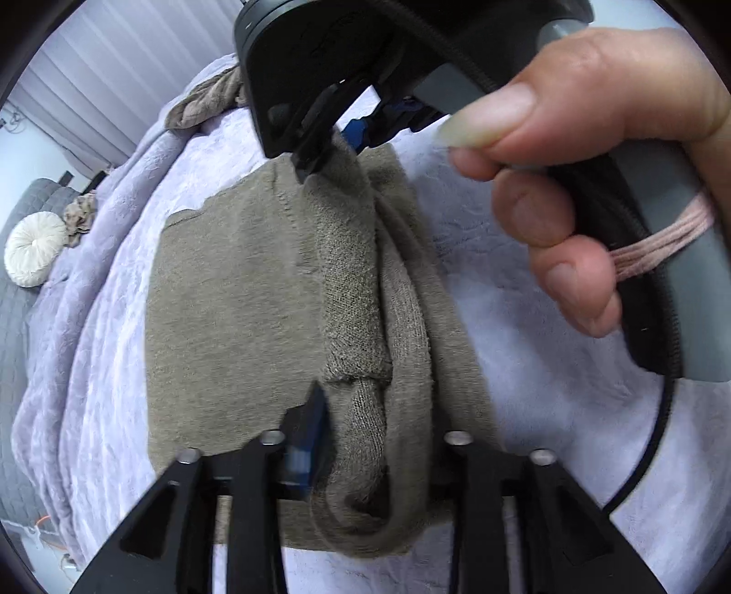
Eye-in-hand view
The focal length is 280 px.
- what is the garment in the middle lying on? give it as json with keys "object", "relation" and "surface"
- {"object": "garment", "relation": "on", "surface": "fuzzy pale purple blanket"}
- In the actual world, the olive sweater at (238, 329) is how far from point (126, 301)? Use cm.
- 28.6 centimetres.
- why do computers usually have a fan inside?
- the fan moves air through to keep the parts from overheating.
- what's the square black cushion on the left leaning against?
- the cushion on the left is actually round and white, and it's leaning against something grey and quilted.
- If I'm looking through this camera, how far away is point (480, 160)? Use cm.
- 6.0 centimetres.
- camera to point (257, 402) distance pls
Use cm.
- 11.9 centimetres.
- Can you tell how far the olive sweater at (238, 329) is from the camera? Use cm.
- 13.9 centimetres.
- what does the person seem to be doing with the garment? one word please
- folding
